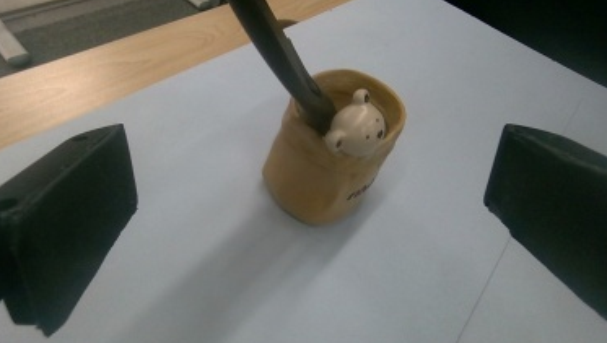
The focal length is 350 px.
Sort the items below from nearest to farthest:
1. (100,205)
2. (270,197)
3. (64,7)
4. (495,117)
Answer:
(100,205), (270,197), (495,117), (64,7)

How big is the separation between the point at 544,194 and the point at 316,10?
0.463m

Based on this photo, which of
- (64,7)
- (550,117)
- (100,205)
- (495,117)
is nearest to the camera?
(100,205)

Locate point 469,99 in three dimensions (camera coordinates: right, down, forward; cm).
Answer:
(18.0, -7.8, 39.0)

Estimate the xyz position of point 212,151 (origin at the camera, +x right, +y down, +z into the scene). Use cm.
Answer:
(-7.1, -1.5, 27.0)

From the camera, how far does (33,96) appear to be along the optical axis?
0.948ft

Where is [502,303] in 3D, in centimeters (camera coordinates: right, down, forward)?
(13.5, 9.0, 24.7)

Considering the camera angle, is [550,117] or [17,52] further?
[17,52]

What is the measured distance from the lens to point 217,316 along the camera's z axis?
0.199 m

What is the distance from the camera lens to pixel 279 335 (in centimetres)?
20.1

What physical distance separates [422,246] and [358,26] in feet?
0.953

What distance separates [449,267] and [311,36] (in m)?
0.279

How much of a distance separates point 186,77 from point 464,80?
30.7cm

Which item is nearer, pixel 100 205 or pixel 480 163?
pixel 100 205

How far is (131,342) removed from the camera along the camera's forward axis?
18.2 centimetres

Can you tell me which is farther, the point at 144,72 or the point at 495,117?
the point at 495,117

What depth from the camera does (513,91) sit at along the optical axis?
42.0cm

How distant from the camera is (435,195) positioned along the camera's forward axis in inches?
11.54

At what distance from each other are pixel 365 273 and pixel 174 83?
22.3cm

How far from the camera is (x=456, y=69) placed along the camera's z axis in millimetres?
423

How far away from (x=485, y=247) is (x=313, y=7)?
14.72 inches

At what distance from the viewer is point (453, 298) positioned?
24.1cm

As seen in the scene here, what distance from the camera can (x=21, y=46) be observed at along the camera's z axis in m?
1.150
